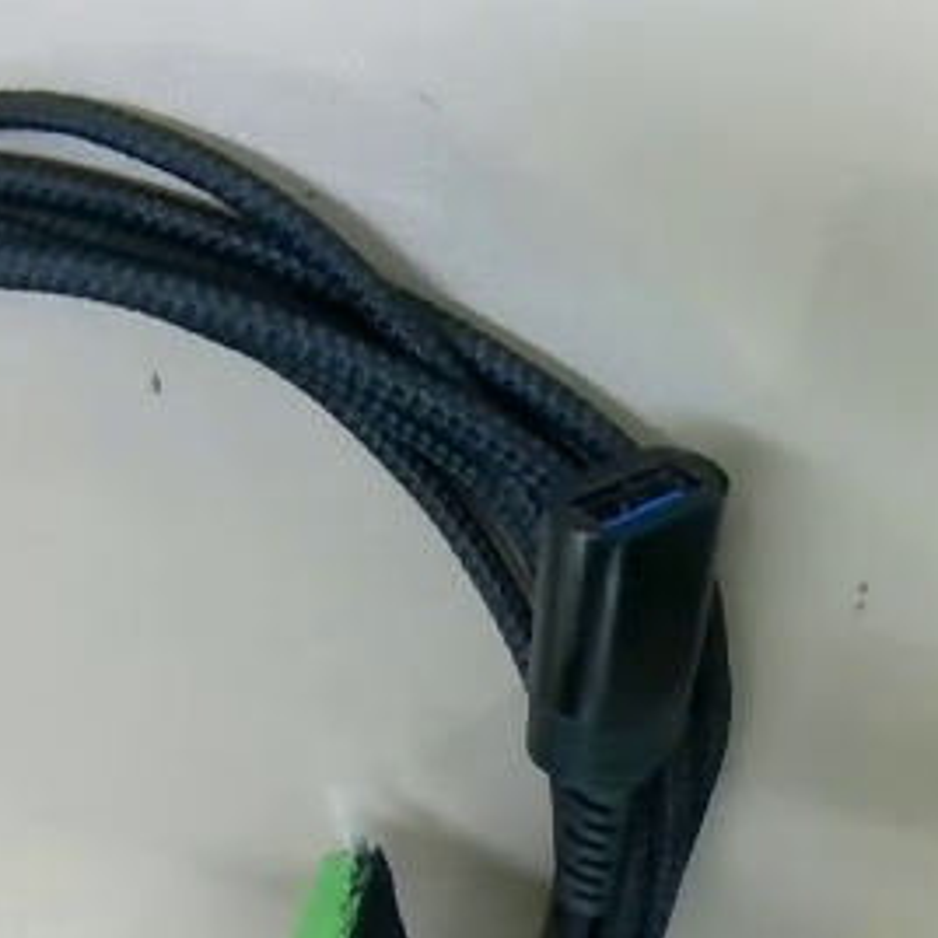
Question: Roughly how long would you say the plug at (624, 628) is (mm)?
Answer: 37 millimetres

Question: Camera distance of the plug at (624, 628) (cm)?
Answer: 11.9 centimetres

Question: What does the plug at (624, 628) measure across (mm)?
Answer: 17 millimetres

